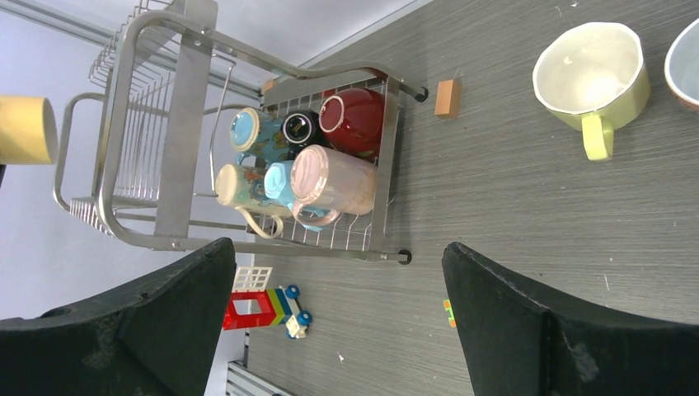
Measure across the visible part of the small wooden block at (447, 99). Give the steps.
Actual size ≈ 5.6 cm
Edge pixels: (445, 118), (450, 80)
Size in pixels = √((450 − 445)² + (118 − 80)²) = 38 px
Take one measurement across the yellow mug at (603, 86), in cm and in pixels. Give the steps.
Actual size ≈ 10.9 cm
Edge pixels: (560, 35), (632, 120)
Size in pixels = √((632 − 560)² + (120 − 35)²) = 111 px
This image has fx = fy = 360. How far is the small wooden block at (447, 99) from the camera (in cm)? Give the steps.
Distance from the camera = focal length × actual size ÷ size in pixels = 360 × 5.6 ÷ 38 = 53.1 cm
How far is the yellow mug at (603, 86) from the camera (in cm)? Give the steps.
Distance from the camera = focal length × actual size ÷ size in pixels = 360 × 10.9 ÷ 111 = 35.4 cm
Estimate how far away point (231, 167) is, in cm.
61.9
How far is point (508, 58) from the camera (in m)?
0.482
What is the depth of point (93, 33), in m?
0.732
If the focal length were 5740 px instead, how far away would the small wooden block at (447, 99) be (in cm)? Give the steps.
Distance from the camera = focal length × actual size ÷ size in pixels = 5740 × 5.6 ÷ 38 = 845.9 cm
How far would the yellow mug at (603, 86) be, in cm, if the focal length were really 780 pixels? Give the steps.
Distance from the camera = focal length × actual size ÷ size in pixels = 780 × 10.9 ÷ 111 = 76.6 cm
